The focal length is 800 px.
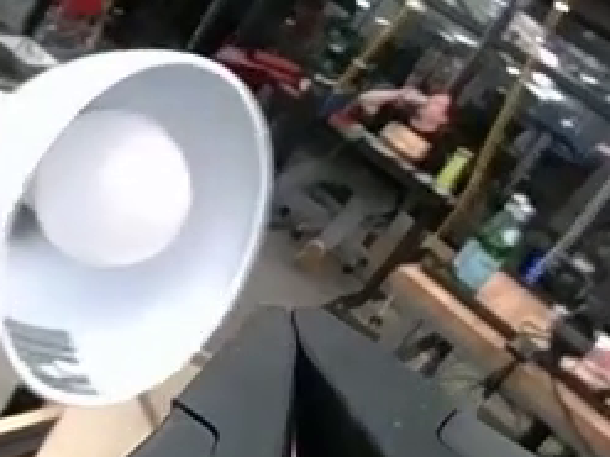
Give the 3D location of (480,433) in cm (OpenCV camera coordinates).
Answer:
(1.5, 1.8, 7.2)

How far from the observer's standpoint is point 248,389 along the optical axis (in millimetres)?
78

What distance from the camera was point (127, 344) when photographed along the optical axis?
12.34 inches

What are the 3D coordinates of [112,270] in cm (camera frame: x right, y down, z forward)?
(-8.0, 1.7, 32.4)

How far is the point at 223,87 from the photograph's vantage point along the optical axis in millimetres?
291

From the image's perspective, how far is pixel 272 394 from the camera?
78 millimetres

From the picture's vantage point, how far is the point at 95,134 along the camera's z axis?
0.29 meters

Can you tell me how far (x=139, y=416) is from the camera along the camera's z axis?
803mm

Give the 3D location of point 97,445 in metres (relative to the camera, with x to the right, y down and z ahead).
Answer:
(-0.191, 0.199, 0.720)

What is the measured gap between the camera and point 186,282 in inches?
13.16

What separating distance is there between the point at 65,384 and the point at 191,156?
0.10m

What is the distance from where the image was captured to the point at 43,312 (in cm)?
30.8

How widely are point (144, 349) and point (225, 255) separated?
52 mm

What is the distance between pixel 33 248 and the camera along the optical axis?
30.8 cm
